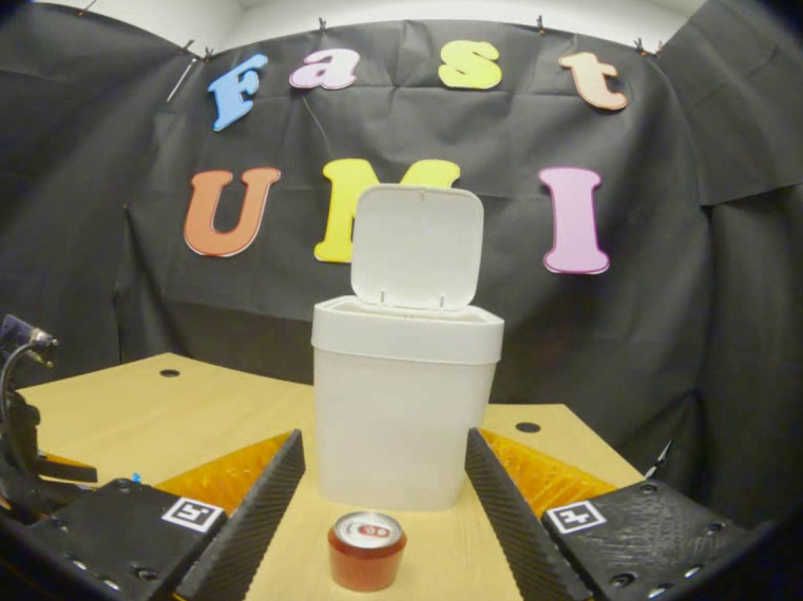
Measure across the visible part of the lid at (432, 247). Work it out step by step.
Physical span: about 19.3 cm
Endpoints: (352, 241), (481, 252)
Span in pixels = sqrt((481 - 352)^2 + (252 - 241)^2) = 129 px
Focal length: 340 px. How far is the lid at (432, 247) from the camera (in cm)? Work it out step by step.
Depth = focal length * physical span / span in pixels = 340 * 19.3 / 129 = 50.9 cm
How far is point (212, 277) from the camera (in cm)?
85.9
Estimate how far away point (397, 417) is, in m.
0.33
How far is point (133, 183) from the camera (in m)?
0.83
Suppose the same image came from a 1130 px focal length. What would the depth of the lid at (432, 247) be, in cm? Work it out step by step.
Depth = focal length * physical span / span in pixels = 1130 * 19.3 / 129 = 169.1 cm
